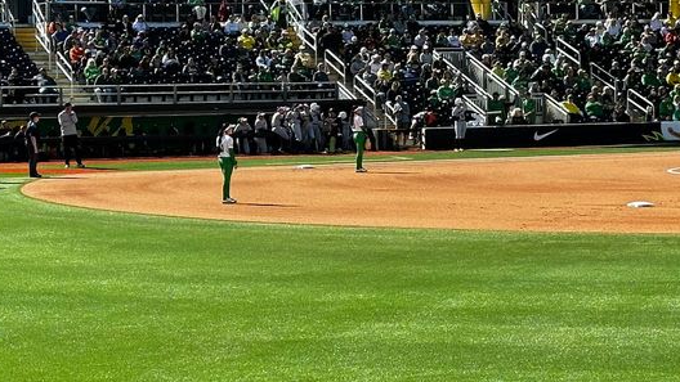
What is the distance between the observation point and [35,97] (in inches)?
1934

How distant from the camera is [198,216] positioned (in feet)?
97.5

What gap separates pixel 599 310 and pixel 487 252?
598 cm

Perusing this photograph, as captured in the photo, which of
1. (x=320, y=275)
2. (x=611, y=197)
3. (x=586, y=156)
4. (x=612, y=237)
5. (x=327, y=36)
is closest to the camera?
(x=320, y=275)

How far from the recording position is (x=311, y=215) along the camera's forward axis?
29.9 metres

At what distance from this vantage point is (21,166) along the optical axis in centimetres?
4436

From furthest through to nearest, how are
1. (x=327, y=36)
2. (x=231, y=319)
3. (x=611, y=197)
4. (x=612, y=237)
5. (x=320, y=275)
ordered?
1. (x=327, y=36)
2. (x=611, y=197)
3. (x=612, y=237)
4. (x=320, y=275)
5. (x=231, y=319)

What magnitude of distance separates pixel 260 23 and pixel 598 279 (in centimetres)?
3767

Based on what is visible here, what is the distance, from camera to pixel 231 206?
103 feet

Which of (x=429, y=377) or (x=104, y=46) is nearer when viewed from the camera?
(x=429, y=377)

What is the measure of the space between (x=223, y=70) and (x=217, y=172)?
13315mm

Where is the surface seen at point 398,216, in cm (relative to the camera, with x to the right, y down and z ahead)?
(108, 48, 2974)

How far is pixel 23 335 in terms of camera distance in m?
17.4

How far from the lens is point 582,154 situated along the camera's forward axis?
1854 inches

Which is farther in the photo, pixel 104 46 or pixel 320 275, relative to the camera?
pixel 104 46

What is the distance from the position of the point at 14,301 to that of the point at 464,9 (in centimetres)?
4725

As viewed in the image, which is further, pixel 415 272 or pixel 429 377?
pixel 415 272

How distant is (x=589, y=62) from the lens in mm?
56512

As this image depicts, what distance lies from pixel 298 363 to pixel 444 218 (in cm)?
1419

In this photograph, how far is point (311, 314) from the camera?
18531 millimetres

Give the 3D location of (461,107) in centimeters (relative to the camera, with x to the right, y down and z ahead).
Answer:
(387, -266, 5114)

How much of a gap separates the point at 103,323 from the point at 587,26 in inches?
1758

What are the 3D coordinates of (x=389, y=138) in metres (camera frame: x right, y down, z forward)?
(1.58, -1.68, 51.13)
